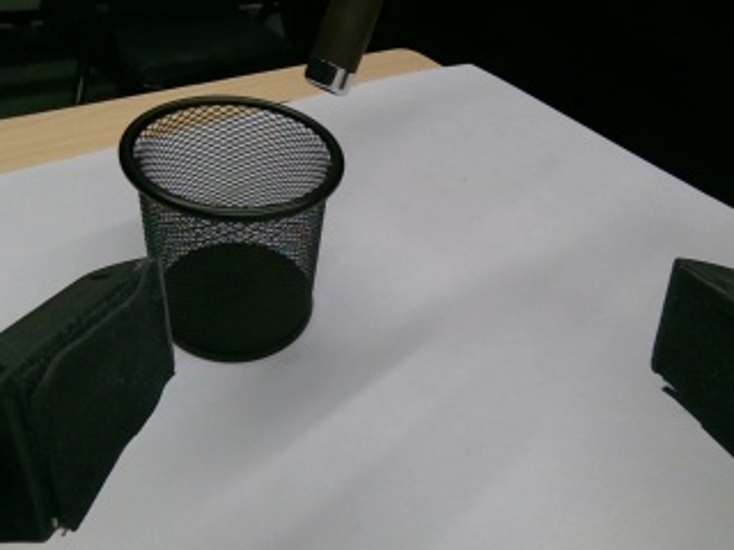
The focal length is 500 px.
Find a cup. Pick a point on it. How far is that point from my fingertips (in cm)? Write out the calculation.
Where the fingertips would meet: pixel (425, 284), depth: about 11.2 cm
Cup: pixel (230, 161), depth: about 24.3 cm
Forward = object depth - fingertip depth = 24.3 - 11.2 = 13.1 cm
Right of the fingertips: about -8.3 cm
Down from the fingertips: about -5.8 cm
Total distance = sqrt(forward^2 + right^2 + down^2) = sqrt(13.1^2 + (-8.3)^2 + (-5.8)^2) = 16.6 cm
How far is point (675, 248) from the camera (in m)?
0.40
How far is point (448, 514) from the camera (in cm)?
21.7
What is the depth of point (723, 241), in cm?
42.5
